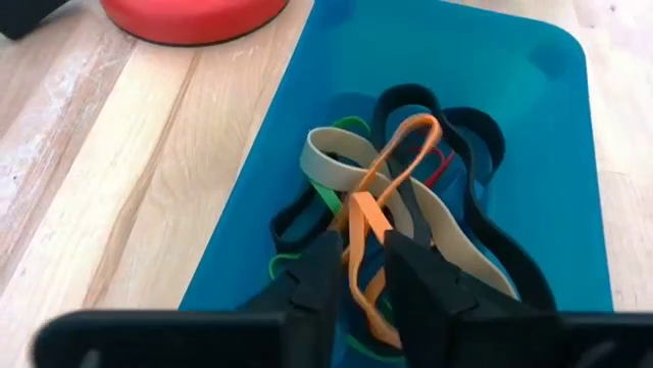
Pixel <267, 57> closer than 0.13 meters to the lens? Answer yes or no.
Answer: no
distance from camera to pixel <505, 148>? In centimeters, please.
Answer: 19.2 centimeters
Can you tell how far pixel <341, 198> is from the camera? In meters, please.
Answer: 0.152 meters
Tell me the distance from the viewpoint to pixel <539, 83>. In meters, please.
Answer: 0.173 meters
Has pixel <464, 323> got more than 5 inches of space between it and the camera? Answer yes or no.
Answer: no
